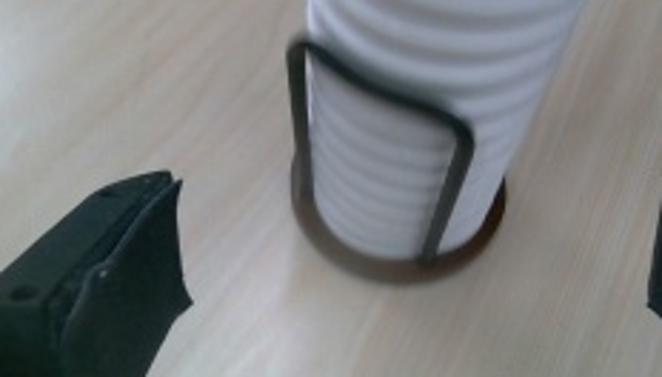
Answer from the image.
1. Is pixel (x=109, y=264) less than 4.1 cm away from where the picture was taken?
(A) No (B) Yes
A
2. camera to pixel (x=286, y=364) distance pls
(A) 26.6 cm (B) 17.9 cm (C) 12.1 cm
A
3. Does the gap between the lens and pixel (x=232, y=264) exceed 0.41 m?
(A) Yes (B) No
B
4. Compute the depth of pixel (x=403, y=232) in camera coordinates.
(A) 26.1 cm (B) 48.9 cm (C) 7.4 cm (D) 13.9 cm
A
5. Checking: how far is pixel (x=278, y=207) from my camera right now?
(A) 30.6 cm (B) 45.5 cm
A
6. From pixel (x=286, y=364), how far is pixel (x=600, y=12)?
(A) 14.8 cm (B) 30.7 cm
B
